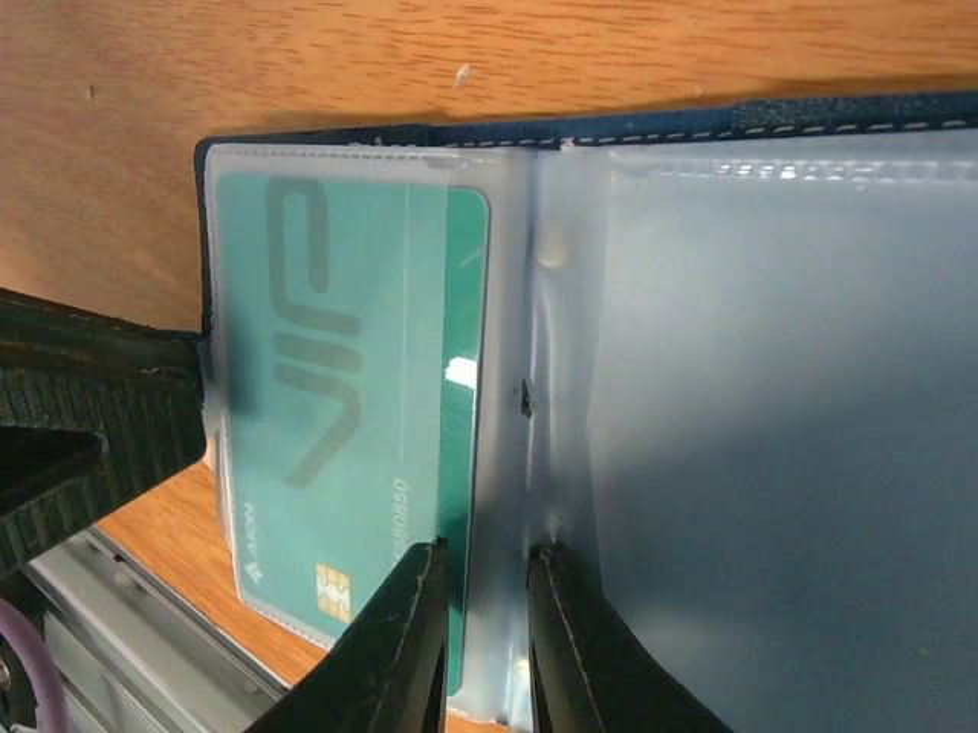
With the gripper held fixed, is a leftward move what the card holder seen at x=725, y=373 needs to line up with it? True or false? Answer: True.
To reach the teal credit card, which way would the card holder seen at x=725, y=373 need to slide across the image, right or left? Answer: Left.
